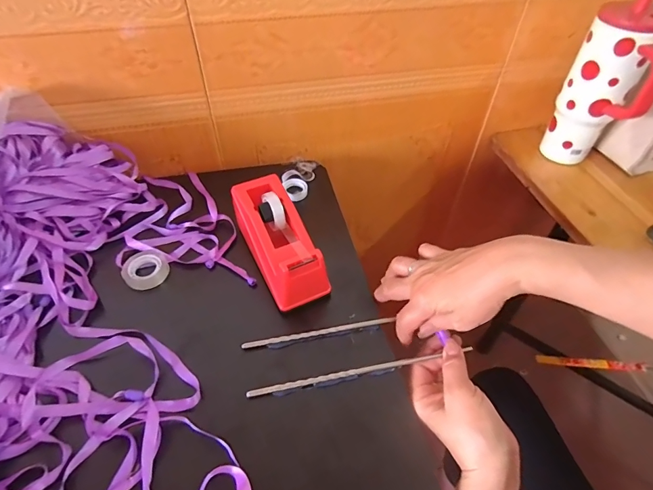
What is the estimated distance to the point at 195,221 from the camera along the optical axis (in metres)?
0.498

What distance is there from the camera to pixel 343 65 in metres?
0.552

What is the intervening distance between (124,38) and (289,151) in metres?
0.263

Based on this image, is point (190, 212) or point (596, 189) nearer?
point (190, 212)

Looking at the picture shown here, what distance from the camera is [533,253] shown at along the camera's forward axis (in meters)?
0.309

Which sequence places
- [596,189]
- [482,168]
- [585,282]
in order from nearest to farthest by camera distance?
[585,282] → [596,189] → [482,168]

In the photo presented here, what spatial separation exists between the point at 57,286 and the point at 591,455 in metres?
1.640

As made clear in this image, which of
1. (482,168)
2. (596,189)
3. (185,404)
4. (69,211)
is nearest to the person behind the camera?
(185,404)

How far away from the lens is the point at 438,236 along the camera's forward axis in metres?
0.881

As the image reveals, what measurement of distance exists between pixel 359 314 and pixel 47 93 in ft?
1.507

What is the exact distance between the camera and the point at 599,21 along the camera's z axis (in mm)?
507

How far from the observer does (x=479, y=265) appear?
0.324 meters

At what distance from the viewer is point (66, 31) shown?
17.10 inches

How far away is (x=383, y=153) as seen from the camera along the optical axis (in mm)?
677

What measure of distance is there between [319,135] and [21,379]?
1.590ft

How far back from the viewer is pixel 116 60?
0.468 m

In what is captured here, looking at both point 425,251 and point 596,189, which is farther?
point 596,189

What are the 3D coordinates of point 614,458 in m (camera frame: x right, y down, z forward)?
(0.951, 0.706, 1.276)

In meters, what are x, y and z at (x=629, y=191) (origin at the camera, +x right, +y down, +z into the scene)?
(0.475, -0.084, 0.605)

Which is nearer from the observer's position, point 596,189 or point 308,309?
point 308,309

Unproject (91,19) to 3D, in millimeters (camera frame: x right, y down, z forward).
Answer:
(-262, -252, 432)

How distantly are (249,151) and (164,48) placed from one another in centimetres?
18.1

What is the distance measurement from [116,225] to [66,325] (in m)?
0.141
